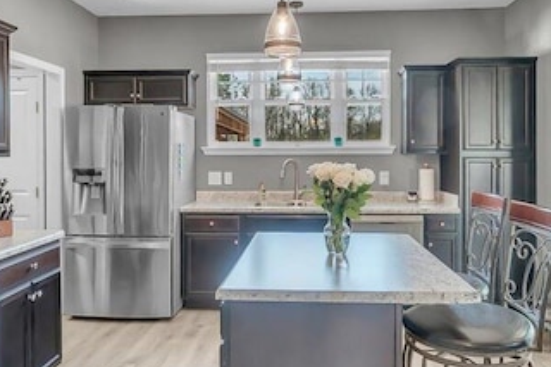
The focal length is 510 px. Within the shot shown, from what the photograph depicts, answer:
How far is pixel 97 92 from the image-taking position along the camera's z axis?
15.7 ft

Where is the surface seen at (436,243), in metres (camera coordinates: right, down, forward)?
(1.41, 0.52, 4.52)

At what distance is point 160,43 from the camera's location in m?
5.17

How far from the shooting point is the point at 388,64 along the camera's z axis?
5.03m

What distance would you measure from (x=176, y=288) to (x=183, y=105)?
1.64m

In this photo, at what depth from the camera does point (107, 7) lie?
4.86m

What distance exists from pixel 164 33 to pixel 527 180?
3691mm

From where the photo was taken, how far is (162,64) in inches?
203

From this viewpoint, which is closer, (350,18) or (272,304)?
(272,304)

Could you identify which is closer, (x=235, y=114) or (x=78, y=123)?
(x=78, y=123)

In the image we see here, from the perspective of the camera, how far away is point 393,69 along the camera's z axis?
199 inches

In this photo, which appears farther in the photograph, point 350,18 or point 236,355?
point 350,18

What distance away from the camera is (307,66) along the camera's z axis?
5101mm

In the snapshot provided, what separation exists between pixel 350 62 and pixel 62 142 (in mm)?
2784

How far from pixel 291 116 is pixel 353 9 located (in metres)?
1.21

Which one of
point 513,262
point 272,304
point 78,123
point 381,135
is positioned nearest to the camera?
point 272,304

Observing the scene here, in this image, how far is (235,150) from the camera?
5166mm

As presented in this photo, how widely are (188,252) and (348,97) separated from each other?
2.18m

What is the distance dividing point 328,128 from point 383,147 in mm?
582

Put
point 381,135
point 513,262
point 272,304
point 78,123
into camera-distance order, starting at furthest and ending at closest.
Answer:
point 381,135
point 78,123
point 513,262
point 272,304

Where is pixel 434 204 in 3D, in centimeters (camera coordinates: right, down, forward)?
(149, 19, 481)

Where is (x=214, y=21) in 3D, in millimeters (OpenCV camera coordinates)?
(-617, -1641, 5146)

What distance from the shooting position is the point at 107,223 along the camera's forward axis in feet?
14.3
